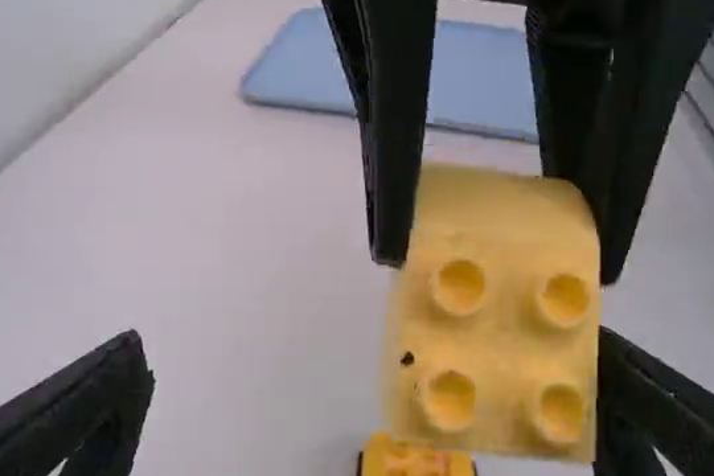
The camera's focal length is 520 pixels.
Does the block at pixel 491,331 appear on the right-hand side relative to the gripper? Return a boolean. True
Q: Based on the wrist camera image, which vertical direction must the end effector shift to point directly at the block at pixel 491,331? Up in the wrist-cam view.
